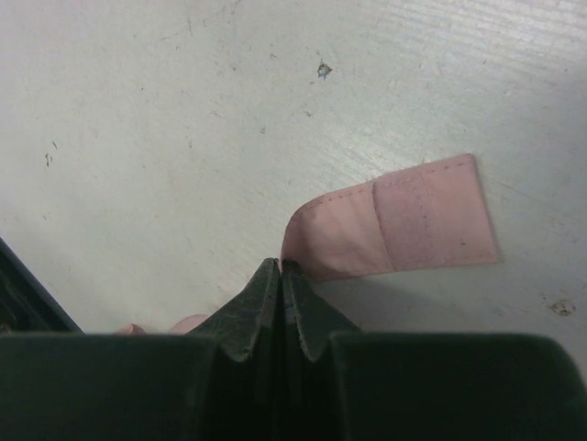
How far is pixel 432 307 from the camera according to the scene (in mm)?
124

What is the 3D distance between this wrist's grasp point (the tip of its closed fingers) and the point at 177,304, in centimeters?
7.9

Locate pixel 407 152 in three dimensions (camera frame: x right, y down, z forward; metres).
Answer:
(0.033, -0.020, 0.116)

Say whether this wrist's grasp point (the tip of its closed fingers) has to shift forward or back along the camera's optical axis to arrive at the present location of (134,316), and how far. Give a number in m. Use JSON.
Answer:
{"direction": "forward", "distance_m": 0.080}

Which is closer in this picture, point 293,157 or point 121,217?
point 293,157

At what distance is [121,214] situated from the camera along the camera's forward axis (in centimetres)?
21.1

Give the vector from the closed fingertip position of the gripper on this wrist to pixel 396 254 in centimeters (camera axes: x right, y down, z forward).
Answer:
(3.7, -0.7, -2.3)

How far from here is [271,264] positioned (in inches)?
5.37

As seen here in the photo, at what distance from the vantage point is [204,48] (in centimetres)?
15.0

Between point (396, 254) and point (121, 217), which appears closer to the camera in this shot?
point (396, 254)

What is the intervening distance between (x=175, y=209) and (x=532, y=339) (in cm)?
16.8

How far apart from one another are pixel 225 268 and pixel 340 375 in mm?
146

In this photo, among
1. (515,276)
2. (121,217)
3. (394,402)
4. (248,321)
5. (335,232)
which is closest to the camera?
(394,402)

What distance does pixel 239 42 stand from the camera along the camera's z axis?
0.461ft

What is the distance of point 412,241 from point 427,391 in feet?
0.31

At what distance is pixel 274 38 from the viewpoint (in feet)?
0.43

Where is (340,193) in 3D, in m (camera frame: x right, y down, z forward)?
(0.016, -0.009, 0.132)

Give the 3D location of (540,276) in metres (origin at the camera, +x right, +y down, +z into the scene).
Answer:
(0.065, 0.015, 0.104)

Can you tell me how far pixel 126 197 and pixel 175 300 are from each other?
0.195 feet

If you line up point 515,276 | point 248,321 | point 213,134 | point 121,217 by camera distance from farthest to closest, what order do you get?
1. point 121,217
2. point 213,134
3. point 515,276
4. point 248,321

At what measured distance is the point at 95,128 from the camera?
205 millimetres

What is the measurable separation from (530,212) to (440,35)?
0.05m

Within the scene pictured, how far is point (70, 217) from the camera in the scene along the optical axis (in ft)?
0.81

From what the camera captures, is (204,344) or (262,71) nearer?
(204,344)

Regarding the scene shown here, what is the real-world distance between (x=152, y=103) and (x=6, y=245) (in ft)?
0.79

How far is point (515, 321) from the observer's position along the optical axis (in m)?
0.11

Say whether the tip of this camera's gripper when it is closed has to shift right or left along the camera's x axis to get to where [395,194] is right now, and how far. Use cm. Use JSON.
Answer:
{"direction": "right", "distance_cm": 3.6}
